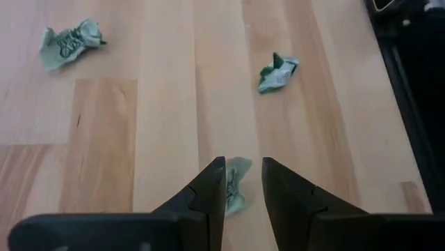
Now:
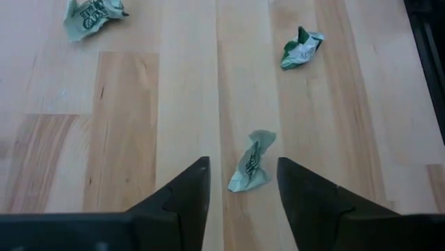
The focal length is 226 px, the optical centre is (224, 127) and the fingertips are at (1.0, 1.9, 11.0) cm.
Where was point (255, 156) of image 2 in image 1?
[232, 182]
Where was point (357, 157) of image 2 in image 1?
[335, 179]
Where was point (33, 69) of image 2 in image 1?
[6, 99]
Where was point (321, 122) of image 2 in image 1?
[299, 144]
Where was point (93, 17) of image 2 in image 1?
[70, 46]
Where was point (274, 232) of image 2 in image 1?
out of view
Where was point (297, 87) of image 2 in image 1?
[275, 110]
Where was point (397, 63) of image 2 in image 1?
[369, 84]
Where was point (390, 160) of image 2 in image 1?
[367, 179]
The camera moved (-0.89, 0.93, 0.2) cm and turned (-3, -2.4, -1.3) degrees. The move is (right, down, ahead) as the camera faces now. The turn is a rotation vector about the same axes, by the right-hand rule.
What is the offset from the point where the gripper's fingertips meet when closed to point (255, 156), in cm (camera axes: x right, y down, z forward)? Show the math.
In image 1: (232, 182)
Lens distortion: small
Without the rotation = (232, 182) rotated by (3, 2.4, 1.3) degrees = (240, 170)
Parallax in x = 240 - 255 = -15 px
Pixels from centre = 240 - 224 = 16 px
Depth = (focal length * move right - pixels from centre * move ahead) / parallax = (226 * (-0.89) - 16 * 0.2) / (-15) = (-201.14 - 3.2) / (-15) = -204.34 / (-15) = 13.6 cm
Right of the camera = (x - centre x) * depth / focal length = (255 - 224) * 13.6 / 226 = 1.9 cm
Down from the camera = (y - centre y) * depth / focal length = (156 - 127) * 13.6 / 226 = 1.7 cm
Offset = (right, down, depth) - fingertips = (1.9, 1.7, 13.6) - (1.0, 1.9, 11.0) = (0.9, -0.2, 2.6) cm
Between the fingers? no
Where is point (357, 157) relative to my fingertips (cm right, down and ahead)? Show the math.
In image 1: (335, 179)
Lens distortion: small, but the point shifts too little to triangulate reliably
Estimated depth: about 17.1 cm
Right of the camera = (x - centre x) * depth / focal length = (357 - 224) * 17.1 / 226 = 10.1 cm
Down from the camera = (y - centre y) * depth / focal length = (157 - 127) * 17.1 / 226 = 2.3 cm
Offset = (right, down, depth) - fingertips = (10.1, 2.3, 17.1) - (1.0, 1.9, 11.0) = (9.1, 0.4, 6.1) cm
Between the fingers? no
